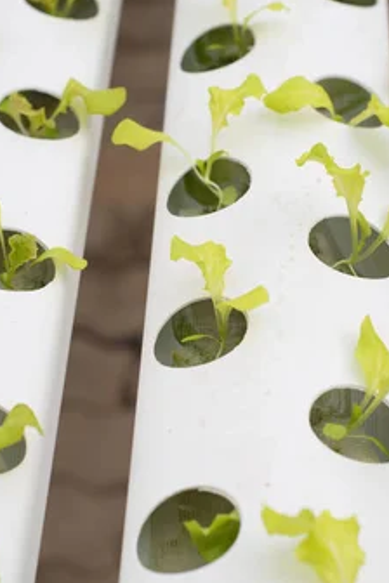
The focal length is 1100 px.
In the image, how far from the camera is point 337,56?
31.0 inches

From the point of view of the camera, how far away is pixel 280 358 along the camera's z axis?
0.62 metres

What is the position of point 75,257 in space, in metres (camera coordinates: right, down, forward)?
(-0.07, -0.02, 0.65)

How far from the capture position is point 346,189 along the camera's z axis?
0.65 m

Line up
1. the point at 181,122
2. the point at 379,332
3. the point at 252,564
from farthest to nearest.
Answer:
the point at 181,122, the point at 379,332, the point at 252,564

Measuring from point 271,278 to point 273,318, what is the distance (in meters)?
0.03

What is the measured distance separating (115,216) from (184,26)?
0.50ft

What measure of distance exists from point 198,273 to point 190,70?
0.20m

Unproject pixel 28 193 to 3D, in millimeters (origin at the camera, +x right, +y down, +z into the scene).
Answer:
(-107, -63, 713)

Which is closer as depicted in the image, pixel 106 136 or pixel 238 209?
pixel 238 209

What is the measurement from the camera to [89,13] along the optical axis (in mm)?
838

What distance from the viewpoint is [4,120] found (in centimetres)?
76

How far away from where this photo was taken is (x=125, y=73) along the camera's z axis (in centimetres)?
94

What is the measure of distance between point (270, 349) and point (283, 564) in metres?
0.13

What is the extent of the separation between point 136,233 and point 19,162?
0.44ft

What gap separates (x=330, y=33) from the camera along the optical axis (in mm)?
798

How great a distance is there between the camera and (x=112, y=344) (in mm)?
778

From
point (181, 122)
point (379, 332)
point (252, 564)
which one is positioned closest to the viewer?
point (252, 564)

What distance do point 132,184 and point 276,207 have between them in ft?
0.64

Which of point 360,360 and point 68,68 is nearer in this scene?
point 360,360

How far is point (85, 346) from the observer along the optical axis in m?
0.78

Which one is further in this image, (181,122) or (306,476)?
(181,122)

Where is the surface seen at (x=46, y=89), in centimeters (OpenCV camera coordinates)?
(-10, -14, 77)
